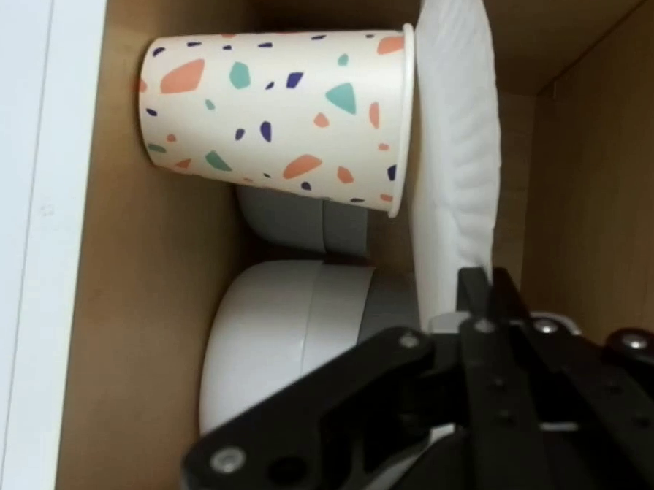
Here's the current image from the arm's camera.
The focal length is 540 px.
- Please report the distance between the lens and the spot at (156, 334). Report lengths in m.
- Approximately 0.285 meters.
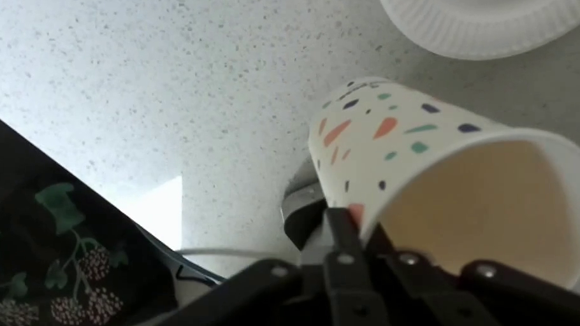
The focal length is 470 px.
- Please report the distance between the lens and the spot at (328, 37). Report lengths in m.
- Approximately 0.390 meters.
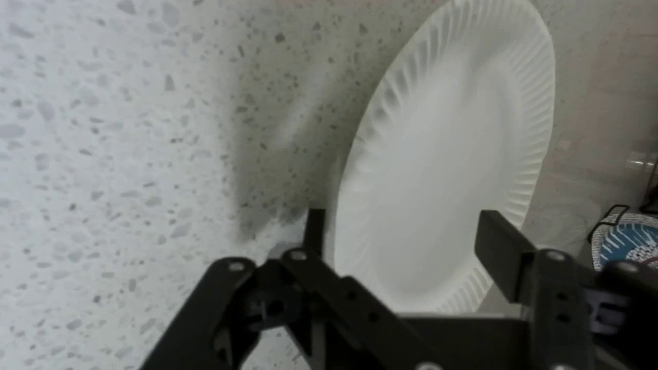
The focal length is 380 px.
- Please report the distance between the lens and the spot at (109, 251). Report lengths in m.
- Approximately 0.106 meters.
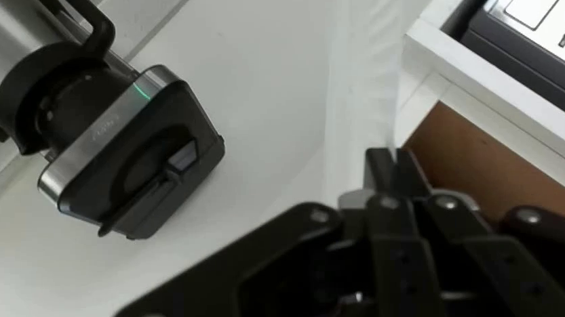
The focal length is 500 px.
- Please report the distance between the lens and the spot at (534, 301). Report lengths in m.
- Approximately 0.085 meters.
